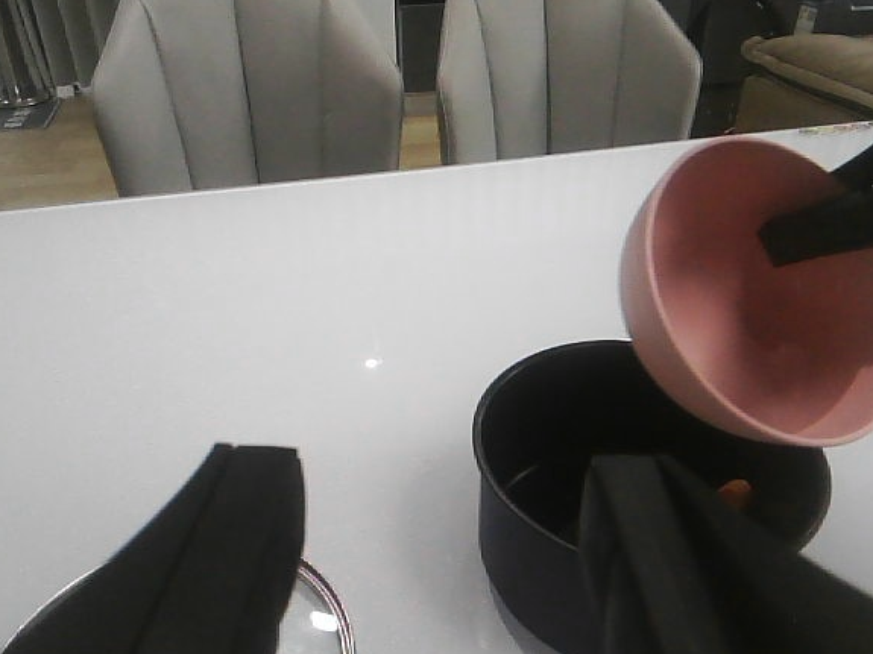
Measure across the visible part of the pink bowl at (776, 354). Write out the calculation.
Actual size: about 13.0 cm
Opposite edges: (667, 173), (859, 436)
Apparent size = sqrt((859 - 667)^2 + (436 - 173)^2) = 326 px
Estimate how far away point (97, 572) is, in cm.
7.9
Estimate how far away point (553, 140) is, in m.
1.394
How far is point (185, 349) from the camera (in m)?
0.590
